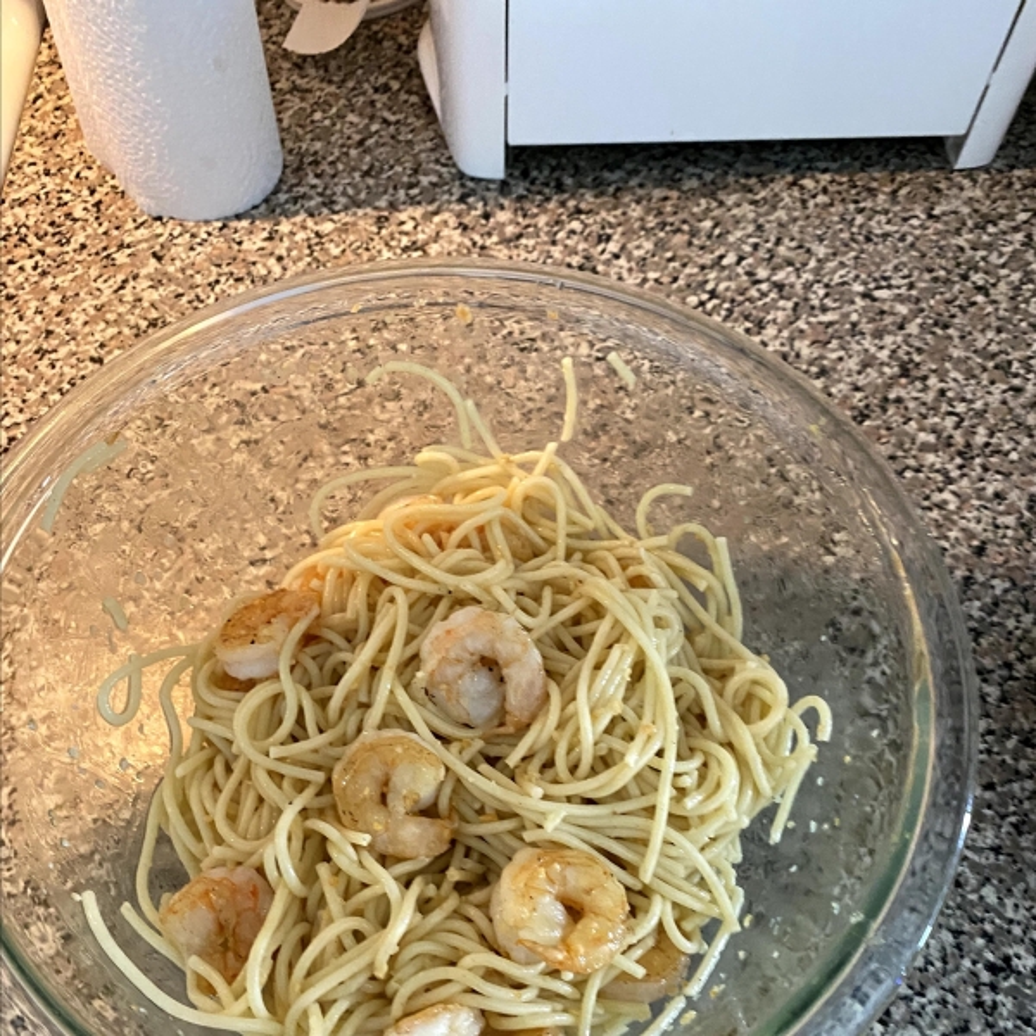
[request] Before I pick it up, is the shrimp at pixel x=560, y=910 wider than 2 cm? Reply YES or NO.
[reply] YES
